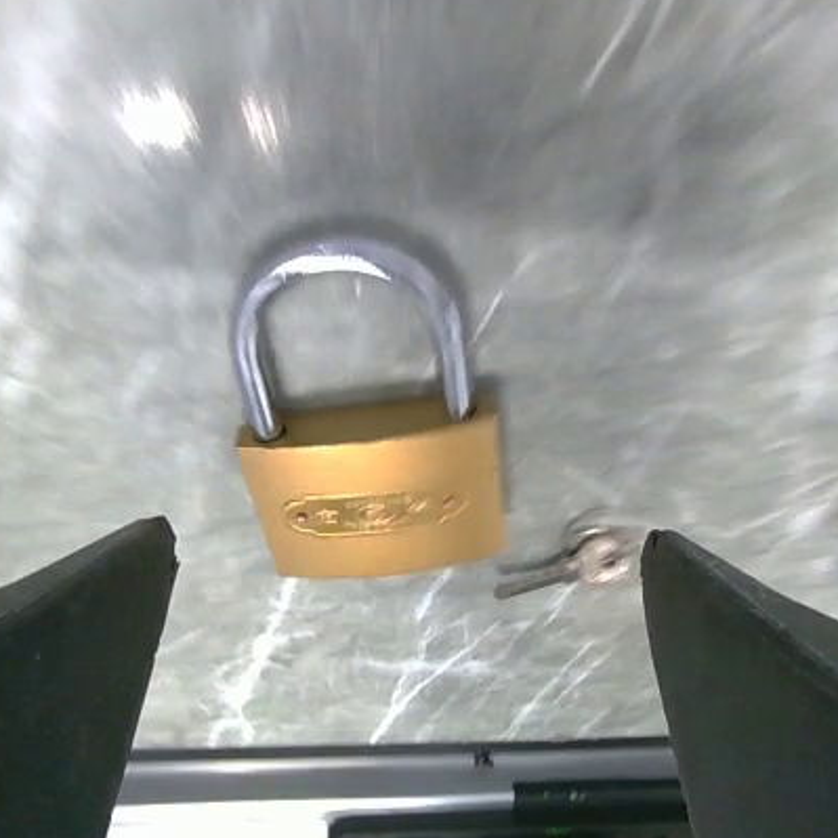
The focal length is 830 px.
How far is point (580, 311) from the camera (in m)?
0.205
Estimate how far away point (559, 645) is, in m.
0.292
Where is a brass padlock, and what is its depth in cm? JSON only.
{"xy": [366, 488], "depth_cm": 21.5}
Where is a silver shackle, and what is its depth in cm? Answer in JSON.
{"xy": [362, 257], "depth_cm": 19.1}
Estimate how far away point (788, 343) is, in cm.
21.5
